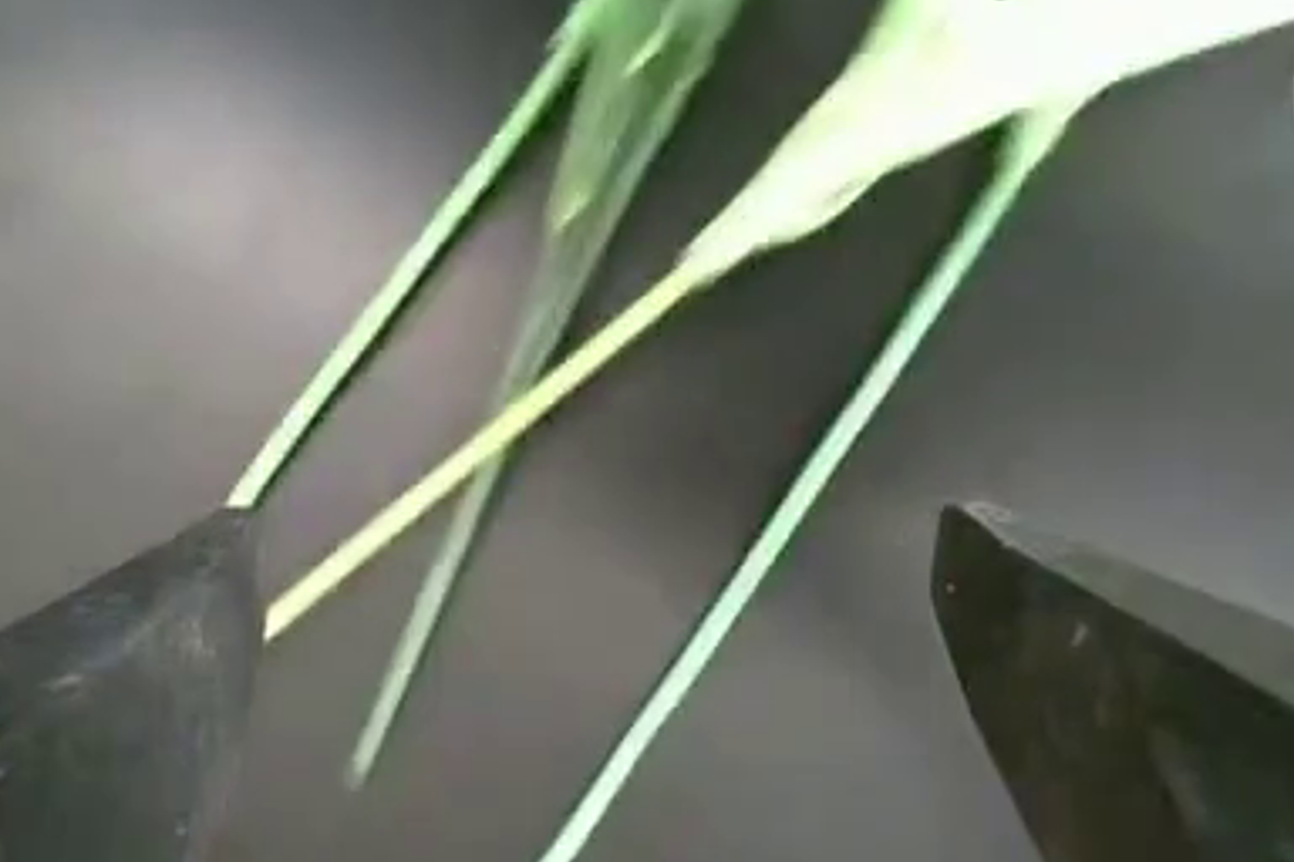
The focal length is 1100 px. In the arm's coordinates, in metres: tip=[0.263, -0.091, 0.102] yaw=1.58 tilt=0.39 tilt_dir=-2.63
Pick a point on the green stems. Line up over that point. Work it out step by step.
Green stems: pixel (780, 520)
Spot straight below the gripper: (681, 449)
Gap right in the image ≈ 0.019 m
Gap up in the image ≈ -0.013 m
Image right, in the arm's axes = (cos(yaw), sin(yaw)) = (cos(1.58), sin(1.58)) = (-0.009, 1.000)
Image up, in the arm's axes = (-sin(yaw), cos(yaw)) = (-1.000, -0.009)
Move = gap right × image right + gap up × image up = 0.019 × (-0.009, 1.000) + (-0.013) × (-1.000, -0.009) = (0.013, 0.019) m
Goal = tip + move = (0.263, -0.091) + (0.013, 0.019) = (0.276, -0.072) m
Distance to move = √(0.013² + 0.019²) = 0.023 m
Lined up already (within 0.02 m)? 0.023 ≥ 0.02, so no
